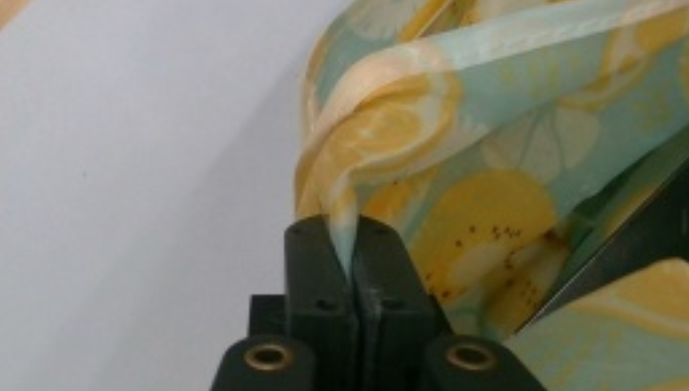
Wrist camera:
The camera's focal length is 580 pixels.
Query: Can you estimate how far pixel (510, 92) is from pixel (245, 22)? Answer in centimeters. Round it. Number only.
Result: 19
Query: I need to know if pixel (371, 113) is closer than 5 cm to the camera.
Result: No.
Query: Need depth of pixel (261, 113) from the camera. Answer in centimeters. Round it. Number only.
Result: 25
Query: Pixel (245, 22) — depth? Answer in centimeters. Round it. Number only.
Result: 28
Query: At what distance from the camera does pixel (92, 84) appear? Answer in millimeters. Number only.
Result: 269
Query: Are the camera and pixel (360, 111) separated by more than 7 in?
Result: No.
